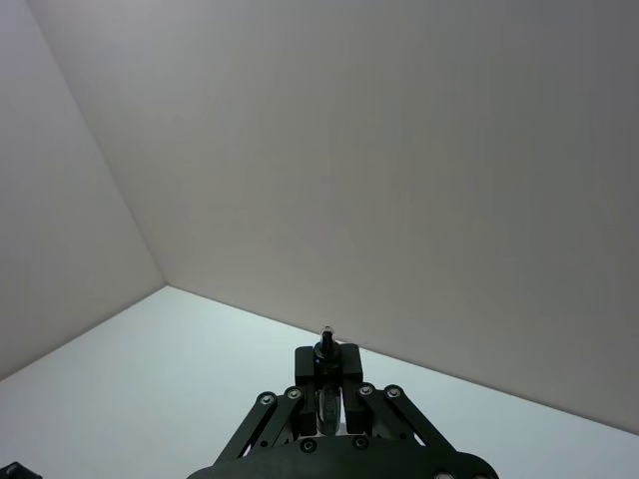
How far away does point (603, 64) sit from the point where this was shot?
The camera is 23.6 cm from point (603, 64).

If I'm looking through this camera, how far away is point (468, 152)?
The camera is 31.8 cm from point (468, 152).

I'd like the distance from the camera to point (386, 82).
The depth is 33.8 cm.

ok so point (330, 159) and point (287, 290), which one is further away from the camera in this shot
I think point (287, 290).

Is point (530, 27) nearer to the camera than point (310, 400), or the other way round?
Point (310, 400) is nearer the lens.

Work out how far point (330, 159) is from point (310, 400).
The distance is about 31.4 cm.

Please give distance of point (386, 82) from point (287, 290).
36.6 cm

